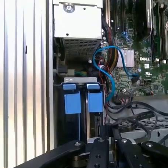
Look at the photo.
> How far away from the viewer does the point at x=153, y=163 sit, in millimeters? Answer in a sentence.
The depth is 105 mm.
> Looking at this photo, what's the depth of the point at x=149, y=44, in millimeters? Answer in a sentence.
The point at x=149, y=44 sits about 355 mm away.
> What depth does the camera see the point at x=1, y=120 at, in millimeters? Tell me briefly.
Maybe 329 mm.
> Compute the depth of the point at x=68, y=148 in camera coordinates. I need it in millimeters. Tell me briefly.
Around 112 mm.
